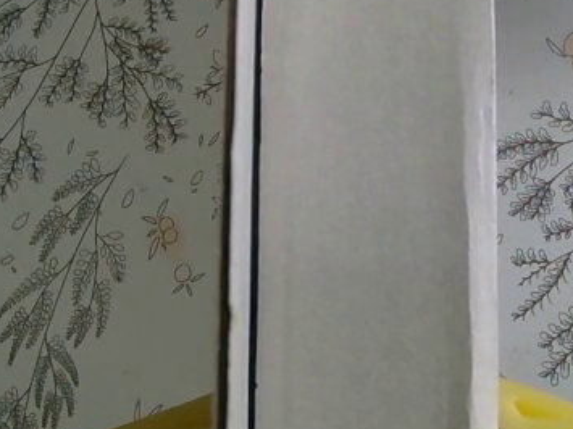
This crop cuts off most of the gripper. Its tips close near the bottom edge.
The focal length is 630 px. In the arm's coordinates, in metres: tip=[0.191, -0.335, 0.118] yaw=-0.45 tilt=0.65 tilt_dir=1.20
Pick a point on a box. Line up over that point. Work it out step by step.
Box: pixel (368, 118)
Spot straight below the gripper: (369, 413)
Gap right in the image ≈ 0.003 m
Gap up in the image ≈ 0.036 m
Image right, in the arm's axes = (cos(yaw), sin(yaw)) = (cos(-0.45), sin(-0.45)) = (0.900, -0.435)
Image up, in the arm's axes = (-sin(yaw), cos(yaw)) = (0.435, 0.900)
Move = gap right × image right + gap up × image up = 0.003 × (0.900, -0.435) + 0.036 × (0.435, 0.900) = (0.018, 0.031) m
Goal = tip + move = (0.191, -0.335) + (0.018, 0.031) = (0.209, -0.304) m
Distance to move = √(0.018² + 0.031²) = 0.036 m
Lined up to begin with (within 0.02 m)? 0.036 ≥ 0.02, so no
